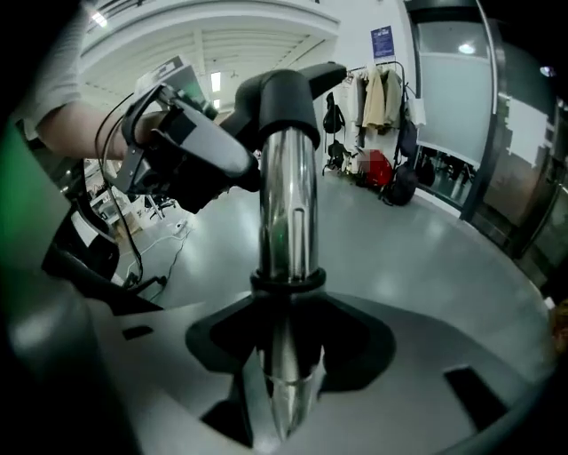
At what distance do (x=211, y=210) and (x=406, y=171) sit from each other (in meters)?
2.340

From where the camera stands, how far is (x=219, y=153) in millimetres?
91

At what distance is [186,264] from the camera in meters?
0.891

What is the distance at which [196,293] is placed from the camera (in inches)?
27.10

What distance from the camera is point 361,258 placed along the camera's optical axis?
0.795 m

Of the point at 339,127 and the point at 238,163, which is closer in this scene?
the point at 238,163

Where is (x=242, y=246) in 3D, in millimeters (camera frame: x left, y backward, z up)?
(358, -1003, -165)

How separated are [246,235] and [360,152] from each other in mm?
1753

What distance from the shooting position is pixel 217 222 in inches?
53.31

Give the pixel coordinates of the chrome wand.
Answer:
(287, 222)

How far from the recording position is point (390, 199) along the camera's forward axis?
49.79 inches

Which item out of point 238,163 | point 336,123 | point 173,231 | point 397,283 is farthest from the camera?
point 336,123

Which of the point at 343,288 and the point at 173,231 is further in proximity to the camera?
the point at 173,231

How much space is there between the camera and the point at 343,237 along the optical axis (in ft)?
3.124

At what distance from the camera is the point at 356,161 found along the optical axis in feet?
5.120

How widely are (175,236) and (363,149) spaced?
2.600 metres

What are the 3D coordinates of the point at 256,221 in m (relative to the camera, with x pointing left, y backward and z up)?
(0.300, -1.243, 0.035)

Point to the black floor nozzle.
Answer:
(288, 103)

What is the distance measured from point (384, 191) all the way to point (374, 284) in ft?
3.866
